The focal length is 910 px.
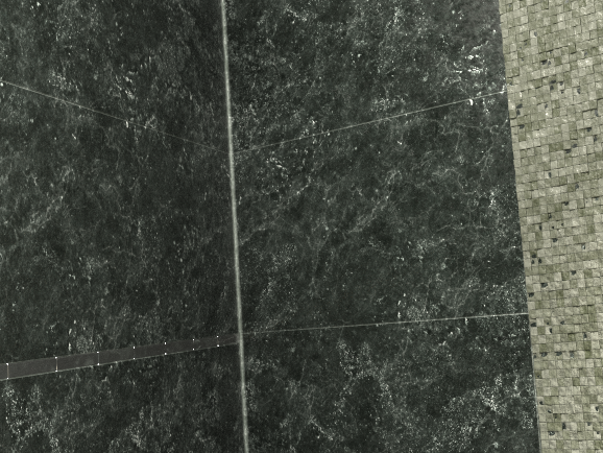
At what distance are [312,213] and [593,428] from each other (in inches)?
41.1

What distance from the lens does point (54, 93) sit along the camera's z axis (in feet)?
7.00

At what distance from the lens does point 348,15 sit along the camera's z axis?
2592mm

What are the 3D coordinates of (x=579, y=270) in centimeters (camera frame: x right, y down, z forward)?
(63, 11, 204)

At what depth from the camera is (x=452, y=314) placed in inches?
91.0

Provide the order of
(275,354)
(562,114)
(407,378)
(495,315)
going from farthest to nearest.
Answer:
1. (275,354)
2. (407,378)
3. (495,315)
4. (562,114)

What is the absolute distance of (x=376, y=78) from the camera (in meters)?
2.51

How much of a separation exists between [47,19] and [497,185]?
3.49ft

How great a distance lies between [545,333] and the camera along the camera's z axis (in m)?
2.11

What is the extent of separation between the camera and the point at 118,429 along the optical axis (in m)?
2.25

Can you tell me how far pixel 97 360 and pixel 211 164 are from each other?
2.62 ft

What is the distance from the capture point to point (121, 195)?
2.35m

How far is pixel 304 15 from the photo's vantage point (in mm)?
2722

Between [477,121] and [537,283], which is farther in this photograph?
[477,121]

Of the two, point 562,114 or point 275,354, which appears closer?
point 562,114

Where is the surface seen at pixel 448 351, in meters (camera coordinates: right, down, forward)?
(0.37, 0.32, 2.32)

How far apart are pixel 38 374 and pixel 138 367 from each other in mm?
370

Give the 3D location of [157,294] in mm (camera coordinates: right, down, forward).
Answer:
(-349, 170, 2460)

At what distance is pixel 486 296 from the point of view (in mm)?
2233

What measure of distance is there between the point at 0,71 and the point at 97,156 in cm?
34

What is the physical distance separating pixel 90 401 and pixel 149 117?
2.44 ft

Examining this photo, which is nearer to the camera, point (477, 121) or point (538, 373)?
point (538, 373)

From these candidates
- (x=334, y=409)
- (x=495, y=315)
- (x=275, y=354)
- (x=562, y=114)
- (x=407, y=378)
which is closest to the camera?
(x=562, y=114)
